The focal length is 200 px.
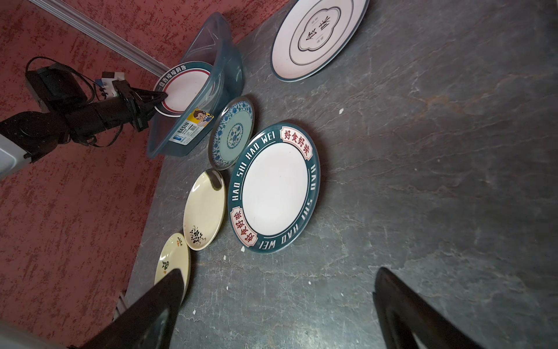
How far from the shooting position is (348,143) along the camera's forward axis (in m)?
0.240

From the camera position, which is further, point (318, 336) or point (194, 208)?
point (194, 208)

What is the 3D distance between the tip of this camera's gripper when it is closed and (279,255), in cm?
18.0

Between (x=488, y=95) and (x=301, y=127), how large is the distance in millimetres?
195

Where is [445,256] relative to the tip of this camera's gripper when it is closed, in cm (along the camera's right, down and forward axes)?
(13.7, 1.5, 6.2)

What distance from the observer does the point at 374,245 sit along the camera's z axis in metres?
0.192

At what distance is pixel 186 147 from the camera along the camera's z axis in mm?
524

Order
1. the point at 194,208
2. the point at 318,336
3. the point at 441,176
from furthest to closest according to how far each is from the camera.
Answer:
the point at 194,208 → the point at 318,336 → the point at 441,176

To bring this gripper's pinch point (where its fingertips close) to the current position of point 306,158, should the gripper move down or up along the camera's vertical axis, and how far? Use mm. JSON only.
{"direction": "up", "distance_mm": 65}

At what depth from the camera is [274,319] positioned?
24.3 centimetres

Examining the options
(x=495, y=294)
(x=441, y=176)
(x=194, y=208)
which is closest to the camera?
(x=495, y=294)

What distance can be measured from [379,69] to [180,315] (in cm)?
50.9

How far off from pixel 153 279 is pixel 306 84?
560 millimetres

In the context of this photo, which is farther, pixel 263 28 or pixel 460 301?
pixel 263 28

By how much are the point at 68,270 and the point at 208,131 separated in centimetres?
55.1

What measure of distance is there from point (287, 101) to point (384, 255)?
0.255 m

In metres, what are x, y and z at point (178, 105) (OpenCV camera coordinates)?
(-0.250, -0.155, 0.503)

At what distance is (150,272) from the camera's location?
521mm

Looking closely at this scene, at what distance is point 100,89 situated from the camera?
0.455m

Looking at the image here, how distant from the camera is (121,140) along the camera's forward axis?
2.150 feet

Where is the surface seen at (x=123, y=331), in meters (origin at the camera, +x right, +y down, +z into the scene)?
(-0.050, 0.050, 0.064)

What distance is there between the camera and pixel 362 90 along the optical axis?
24.6cm

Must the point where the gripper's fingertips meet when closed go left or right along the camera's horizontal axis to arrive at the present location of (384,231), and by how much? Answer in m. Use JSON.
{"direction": "right", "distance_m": 0.106}

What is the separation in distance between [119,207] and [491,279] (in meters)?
0.837

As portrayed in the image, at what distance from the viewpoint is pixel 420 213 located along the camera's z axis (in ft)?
0.572

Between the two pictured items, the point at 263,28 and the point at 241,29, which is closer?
the point at 263,28

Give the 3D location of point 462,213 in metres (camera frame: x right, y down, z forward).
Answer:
(0.150, 0.033, 0.157)
